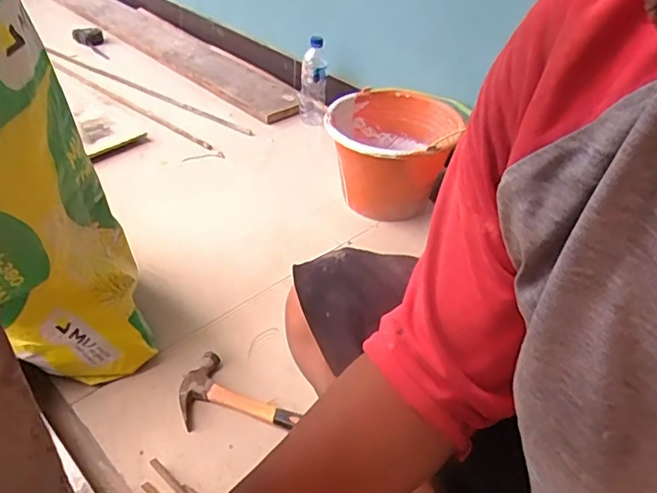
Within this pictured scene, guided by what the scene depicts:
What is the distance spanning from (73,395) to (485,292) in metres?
0.69

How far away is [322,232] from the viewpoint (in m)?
1.17

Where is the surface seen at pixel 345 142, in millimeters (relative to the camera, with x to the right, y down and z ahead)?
(32, -202, 1059)

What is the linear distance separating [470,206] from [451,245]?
3.5cm

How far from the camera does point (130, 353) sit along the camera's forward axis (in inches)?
31.78

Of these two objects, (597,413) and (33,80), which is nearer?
(597,413)

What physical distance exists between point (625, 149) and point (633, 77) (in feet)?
0.10

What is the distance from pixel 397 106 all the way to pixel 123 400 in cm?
80.7

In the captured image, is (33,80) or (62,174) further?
(62,174)

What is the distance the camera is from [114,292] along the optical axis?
0.78 m

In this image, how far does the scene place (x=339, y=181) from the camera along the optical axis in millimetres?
1234

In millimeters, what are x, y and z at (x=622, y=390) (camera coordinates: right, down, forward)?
(127, 62, 237)

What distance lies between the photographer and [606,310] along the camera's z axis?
0.751ft

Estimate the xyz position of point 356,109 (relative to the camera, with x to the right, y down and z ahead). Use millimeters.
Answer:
(60, -295, 1185)

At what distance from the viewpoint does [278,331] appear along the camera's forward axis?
901 mm

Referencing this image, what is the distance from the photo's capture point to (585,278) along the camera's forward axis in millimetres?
231

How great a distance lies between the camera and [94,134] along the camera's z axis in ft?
4.33

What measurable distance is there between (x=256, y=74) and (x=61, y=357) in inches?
42.83

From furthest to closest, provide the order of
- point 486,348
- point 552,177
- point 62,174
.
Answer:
point 62,174
point 486,348
point 552,177

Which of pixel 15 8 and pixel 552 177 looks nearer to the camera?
pixel 552 177

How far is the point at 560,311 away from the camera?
241 mm

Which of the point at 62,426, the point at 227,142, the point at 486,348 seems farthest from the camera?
the point at 227,142

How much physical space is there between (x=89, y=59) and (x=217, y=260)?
1.05m
